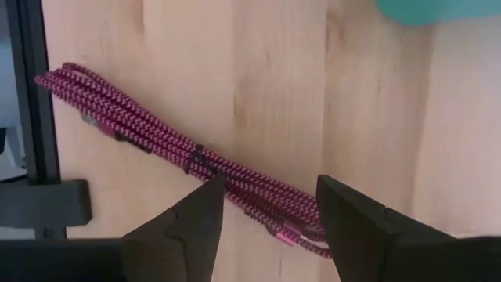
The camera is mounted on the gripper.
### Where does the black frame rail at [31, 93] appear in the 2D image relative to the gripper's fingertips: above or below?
In the 2D image, the black frame rail at [31, 93] is above the gripper's fingertips.

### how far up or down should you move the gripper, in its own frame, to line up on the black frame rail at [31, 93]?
Go 3.2 cm up.

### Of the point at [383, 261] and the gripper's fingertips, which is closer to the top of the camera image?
The gripper's fingertips are closer to the top edge than the point at [383, 261].

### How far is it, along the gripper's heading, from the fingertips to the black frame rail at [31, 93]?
About 4.8 cm.

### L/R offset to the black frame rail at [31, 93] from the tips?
13.4 cm to the left or so.

